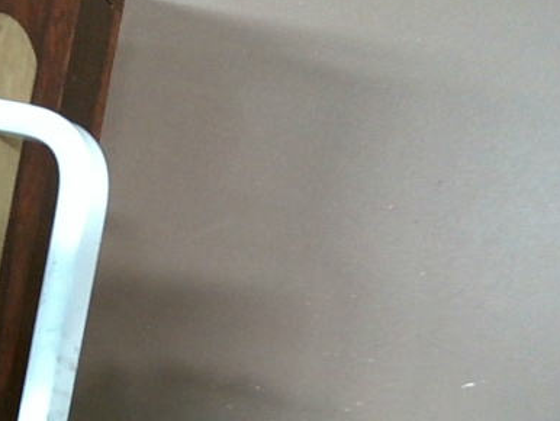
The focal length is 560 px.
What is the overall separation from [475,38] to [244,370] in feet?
0.601

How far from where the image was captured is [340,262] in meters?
0.263

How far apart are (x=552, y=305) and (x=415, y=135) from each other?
0.093 meters

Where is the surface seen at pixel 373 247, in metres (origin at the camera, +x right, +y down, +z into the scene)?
(0.042, 0.017, 0.261)

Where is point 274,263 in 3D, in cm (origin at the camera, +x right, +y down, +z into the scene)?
(-0.3, 2.5, 26.7)

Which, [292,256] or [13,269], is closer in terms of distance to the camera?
[13,269]

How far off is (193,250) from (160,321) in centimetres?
3.9

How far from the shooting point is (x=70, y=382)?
0.413 ft

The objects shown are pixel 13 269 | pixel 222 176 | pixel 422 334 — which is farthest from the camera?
pixel 222 176

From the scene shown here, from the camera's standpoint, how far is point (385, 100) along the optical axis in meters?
0.266

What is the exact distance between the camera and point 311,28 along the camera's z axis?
0.900 ft

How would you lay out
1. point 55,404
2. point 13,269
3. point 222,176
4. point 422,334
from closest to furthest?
point 55,404
point 13,269
point 422,334
point 222,176

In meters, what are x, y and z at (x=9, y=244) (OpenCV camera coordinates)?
(-0.075, 0.009, 0.150)

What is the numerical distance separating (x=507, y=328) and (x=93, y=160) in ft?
0.646

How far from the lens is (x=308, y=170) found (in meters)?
0.269

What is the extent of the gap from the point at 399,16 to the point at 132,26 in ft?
0.429

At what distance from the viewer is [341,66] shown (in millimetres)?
271

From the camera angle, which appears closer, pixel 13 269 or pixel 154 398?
pixel 13 269

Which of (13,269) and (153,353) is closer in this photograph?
(13,269)

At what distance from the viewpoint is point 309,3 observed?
0.275m

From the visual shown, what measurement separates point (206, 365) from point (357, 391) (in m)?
0.072

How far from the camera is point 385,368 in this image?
0.837 ft

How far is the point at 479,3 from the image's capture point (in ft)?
0.867
